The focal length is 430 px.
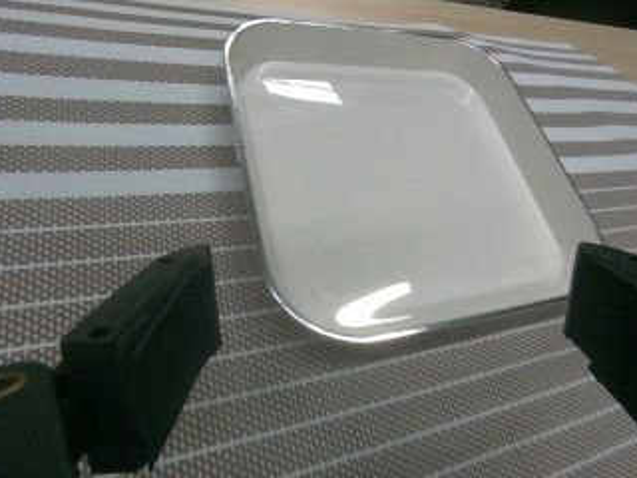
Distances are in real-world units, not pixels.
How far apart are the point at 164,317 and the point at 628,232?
0.240 m

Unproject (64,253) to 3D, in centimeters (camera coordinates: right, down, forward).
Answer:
(-8.1, 0.5, 14.4)

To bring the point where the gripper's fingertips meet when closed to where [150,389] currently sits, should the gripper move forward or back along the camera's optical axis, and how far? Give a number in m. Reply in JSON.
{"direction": "back", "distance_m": 0.043}

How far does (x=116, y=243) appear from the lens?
0.489 feet

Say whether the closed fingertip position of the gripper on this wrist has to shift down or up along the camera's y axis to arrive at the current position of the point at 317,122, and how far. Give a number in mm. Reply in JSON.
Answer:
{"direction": "up", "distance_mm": 61}

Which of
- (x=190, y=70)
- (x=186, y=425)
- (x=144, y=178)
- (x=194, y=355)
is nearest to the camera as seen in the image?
(x=194, y=355)

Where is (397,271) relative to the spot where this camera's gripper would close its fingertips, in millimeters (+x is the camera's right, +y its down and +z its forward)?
(13, 6, 58)

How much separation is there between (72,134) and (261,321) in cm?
9.9

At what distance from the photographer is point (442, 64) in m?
0.240

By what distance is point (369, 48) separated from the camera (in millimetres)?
223

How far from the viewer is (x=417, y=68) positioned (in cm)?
23.7

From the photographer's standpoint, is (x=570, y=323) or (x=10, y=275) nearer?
(x=570, y=323)

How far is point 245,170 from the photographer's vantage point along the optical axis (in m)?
0.163

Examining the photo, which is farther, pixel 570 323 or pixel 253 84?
pixel 253 84

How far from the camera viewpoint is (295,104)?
0.201 metres

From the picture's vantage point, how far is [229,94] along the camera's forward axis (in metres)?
0.176

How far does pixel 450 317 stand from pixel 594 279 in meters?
0.085

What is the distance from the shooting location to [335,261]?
165 mm

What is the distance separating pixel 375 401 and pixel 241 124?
0.114 metres

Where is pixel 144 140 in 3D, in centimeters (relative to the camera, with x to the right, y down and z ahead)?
(-6.7, -3.8, 17.1)

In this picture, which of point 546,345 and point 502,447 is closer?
point 502,447

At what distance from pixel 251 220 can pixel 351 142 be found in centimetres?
6.9

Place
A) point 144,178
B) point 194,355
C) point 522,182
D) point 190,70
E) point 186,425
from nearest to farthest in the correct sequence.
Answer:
1. point 194,355
2. point 186,425
3. point 144,178
4. point 190,70
5. point 522,182

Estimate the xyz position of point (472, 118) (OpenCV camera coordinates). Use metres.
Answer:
(0.085, -0.066, 0.230)

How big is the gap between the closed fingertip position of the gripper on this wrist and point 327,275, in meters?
0.052

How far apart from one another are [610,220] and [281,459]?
204 mm

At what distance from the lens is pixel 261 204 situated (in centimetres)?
17.0
